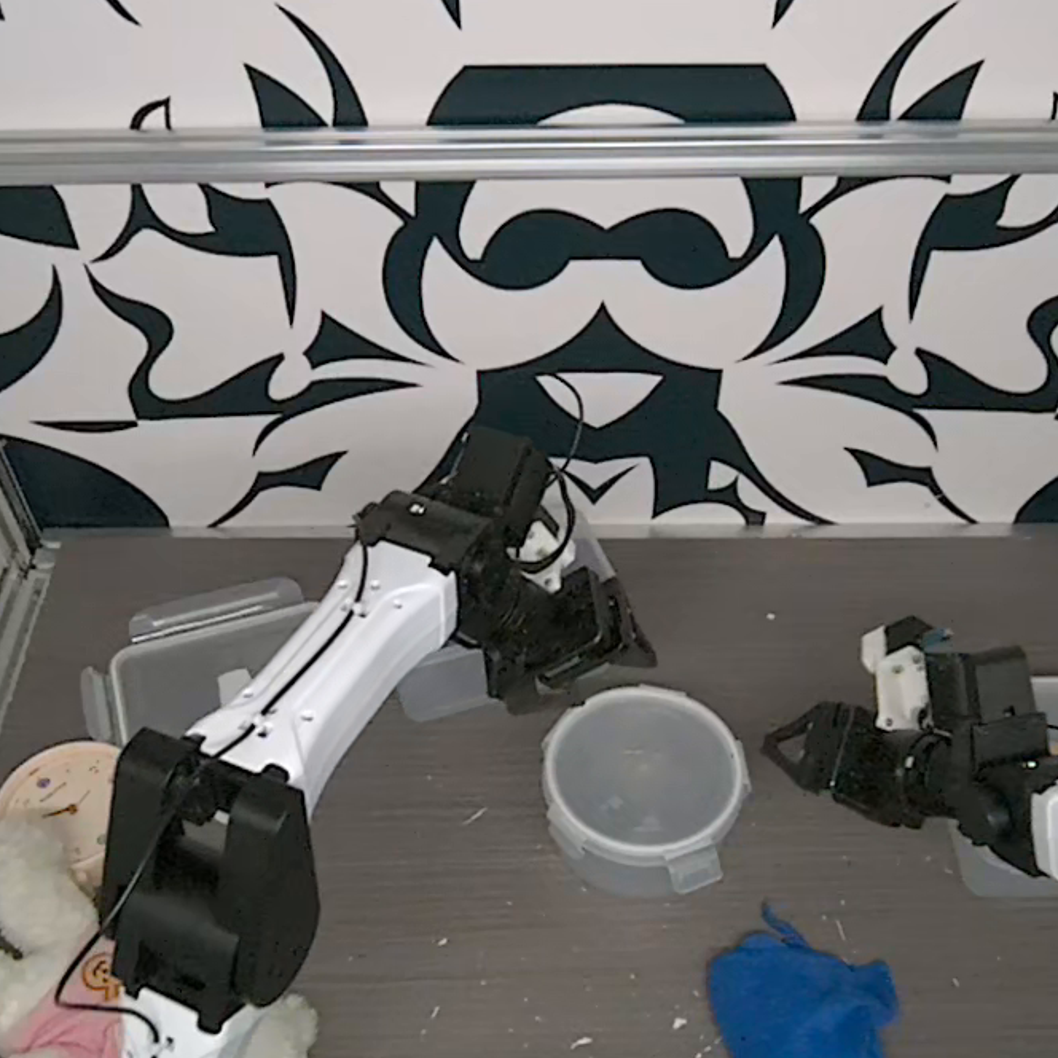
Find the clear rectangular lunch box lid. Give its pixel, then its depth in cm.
(168, 647), 113.0 cm
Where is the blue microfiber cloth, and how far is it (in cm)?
(808, 1025), 85.9 cm
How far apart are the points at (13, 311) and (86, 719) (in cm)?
36.8
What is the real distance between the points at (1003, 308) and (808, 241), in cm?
19.5
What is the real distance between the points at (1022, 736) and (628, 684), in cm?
33.7
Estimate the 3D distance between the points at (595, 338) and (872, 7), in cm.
34.6
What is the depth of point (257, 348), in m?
1.102
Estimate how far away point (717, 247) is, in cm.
103.4
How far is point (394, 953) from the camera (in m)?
0.943
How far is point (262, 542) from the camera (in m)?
1.241
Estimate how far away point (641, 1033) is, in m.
0.906
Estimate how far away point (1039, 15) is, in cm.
88.4
